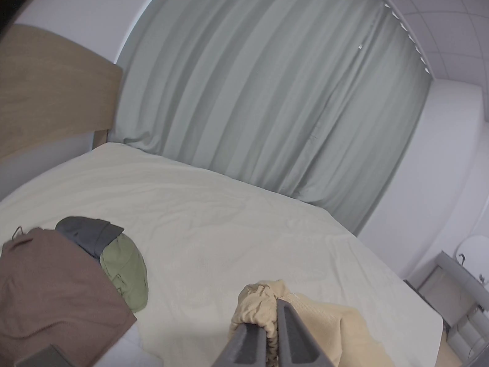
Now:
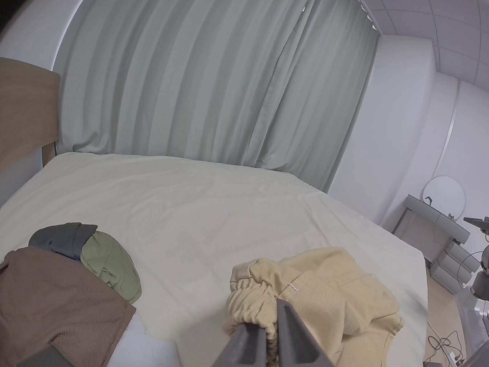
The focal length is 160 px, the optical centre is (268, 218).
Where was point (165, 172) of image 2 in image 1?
[203, 186]
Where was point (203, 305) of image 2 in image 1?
[198, 334]
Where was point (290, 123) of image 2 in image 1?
[333, 160]
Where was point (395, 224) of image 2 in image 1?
[422, 280]
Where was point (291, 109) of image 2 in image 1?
[336, 146]
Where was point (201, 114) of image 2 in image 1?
[248, 137]
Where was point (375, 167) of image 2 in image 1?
[413, 217]
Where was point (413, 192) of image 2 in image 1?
[446, 249]
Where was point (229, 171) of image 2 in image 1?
[264, 197]
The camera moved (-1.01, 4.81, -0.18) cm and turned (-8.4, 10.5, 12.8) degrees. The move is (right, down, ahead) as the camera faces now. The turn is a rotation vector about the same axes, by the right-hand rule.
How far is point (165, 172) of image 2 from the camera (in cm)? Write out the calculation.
In image 1: (203, 186)
Lens distortion: too large to triangulate
Estimated depth ≈ 66.0 cm
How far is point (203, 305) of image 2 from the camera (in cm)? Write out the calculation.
In image 1: (198, 334)
Lens distortion: too large to triangulate
Estimated depth ≈ 22.5 cm
